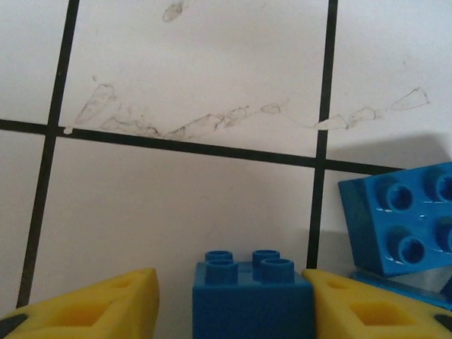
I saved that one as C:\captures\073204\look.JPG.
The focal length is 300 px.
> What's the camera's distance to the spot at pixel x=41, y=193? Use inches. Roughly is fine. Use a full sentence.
The range from the camera to the spot at pixel x=41, y=193 is 4 inches.
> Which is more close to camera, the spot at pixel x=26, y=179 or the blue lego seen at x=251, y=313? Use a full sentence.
Of the two, the spot at pixel x=26, y=179 and the blue lego seen at x=251, y=313, the one nearest the camera is the blue lego seen at x=251, y=313.
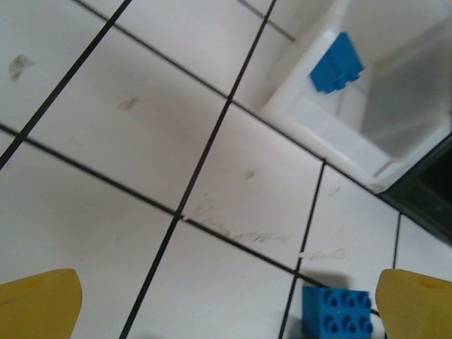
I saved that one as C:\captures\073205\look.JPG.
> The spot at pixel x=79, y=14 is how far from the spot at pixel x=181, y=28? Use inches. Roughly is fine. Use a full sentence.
The estimated distance from the spot at pixel x=79, y=14 to the spot at pixel x=181, y=28 is 3 inches.
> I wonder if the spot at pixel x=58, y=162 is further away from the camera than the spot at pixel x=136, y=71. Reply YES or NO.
NO
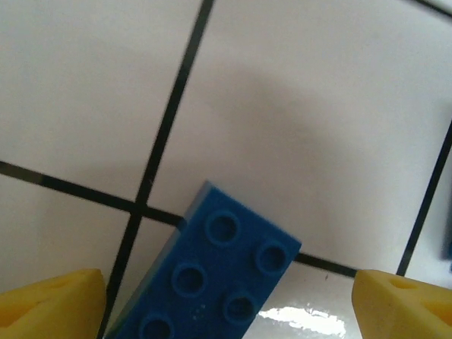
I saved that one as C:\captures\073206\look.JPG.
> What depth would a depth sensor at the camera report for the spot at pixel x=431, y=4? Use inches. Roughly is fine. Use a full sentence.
From where the picture was taken, the spot at pixel x=431, y=4 is about 4 inches away.
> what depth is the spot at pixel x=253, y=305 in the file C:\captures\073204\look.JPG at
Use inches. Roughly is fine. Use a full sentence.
The estimated depth of the spot at pixel x=253, y=305 in the file C:\captures\073204\look.JPG from the camera is 3 inches.
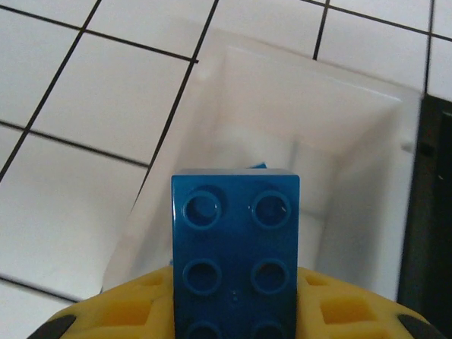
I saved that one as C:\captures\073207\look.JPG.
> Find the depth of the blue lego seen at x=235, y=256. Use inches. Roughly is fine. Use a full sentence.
The image puts the blue lego seen at x=235, y=256 at a depth of 3 inches.
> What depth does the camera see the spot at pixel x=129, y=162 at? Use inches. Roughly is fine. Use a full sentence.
The spot at pixel x=129, y=162 lies at roughly 9 inches from the camera.
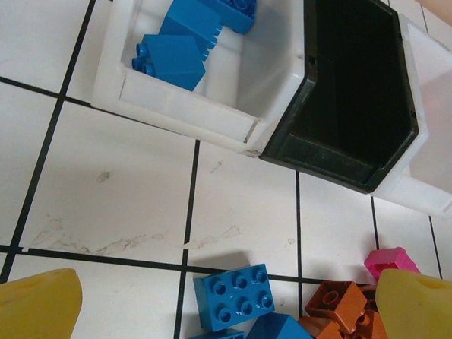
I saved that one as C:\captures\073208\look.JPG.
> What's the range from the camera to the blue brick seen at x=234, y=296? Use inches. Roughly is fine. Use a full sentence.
The depth at the blue brick seen at x=234, y=296 is 7 inches.
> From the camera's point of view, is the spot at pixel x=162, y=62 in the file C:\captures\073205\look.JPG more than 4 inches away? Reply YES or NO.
YES
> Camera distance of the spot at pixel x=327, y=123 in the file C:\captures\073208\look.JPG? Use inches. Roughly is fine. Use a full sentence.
Along the camera's viewing axis, the spot at pixel x=327, y=123 in the file C:\captures\073208\look.JPG is 12 inches out.
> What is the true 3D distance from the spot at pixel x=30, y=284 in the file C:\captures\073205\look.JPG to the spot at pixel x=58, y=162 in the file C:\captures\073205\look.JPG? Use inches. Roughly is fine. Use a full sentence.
From the spot at pixel x=30, y=284 in the file C:\captures\073205\look.JPG to the spot at pixel x=58, y=162 in the file C:\captures\073205\look.JPG it is 4 inches.
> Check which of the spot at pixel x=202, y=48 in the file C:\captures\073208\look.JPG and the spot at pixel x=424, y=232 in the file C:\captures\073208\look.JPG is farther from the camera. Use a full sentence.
Between the spot at pixel x=202, y=48 in the file C:\captures\073208\look.JPG and the spot at pixel x=424, y=232 in the file C:\captures\073208\look.JPG, the object deeper in the scene is the spot at pixel x=424, y=232 in the file C:\captures\073208\look.JPG.
